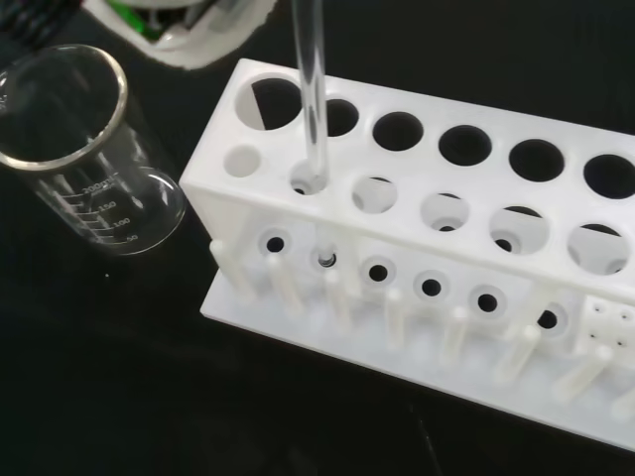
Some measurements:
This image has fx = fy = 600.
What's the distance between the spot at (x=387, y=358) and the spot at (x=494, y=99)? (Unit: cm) roughly 17.0 cm
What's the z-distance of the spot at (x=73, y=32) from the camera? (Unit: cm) roughly 42.4 cm
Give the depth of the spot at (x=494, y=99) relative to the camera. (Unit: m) roughly 0.360 m
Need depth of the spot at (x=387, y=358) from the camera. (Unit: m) roughly 0.297 m
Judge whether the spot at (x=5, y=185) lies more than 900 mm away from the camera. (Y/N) N
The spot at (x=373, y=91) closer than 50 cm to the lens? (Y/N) Y
